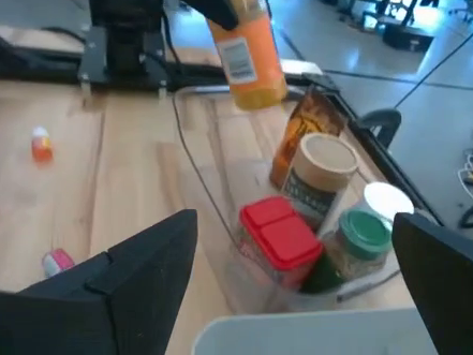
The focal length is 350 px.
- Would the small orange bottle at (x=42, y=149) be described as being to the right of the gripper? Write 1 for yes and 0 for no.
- 0
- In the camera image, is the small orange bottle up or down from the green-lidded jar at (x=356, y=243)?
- Up
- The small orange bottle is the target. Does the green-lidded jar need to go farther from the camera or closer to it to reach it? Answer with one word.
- Farther
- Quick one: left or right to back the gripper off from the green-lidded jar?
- Left
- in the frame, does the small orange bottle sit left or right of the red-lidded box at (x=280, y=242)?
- Left
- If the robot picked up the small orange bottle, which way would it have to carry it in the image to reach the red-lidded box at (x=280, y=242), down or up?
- Down
